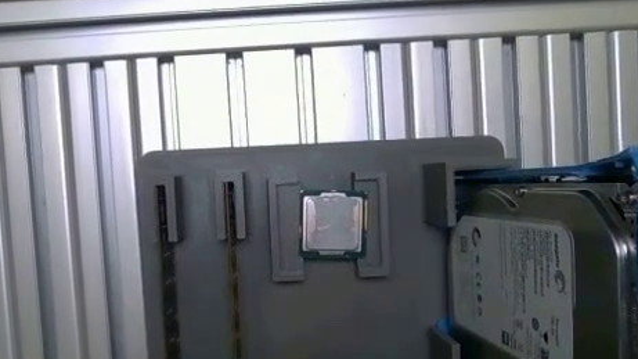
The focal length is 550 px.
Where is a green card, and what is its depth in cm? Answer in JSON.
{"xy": [234, 290], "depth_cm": 30.5}
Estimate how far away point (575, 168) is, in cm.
18.5
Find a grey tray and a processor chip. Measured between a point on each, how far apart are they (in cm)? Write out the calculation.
Grey tray: pixel (306, 333), depth ≈ 30.8 cm
Processor chip: pixel (331, 225), depth ≈ 29.4 cm
Gap across the image ≈ 6.2 cm
Depth gap = 30.8 - 29.4 = 1.4 cm
Total distance = √(gap across the image² + depth gap²) = √(6.2² + 1.4²) = 6.4 cm
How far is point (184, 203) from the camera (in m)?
0.304
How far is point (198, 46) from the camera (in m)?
0.308
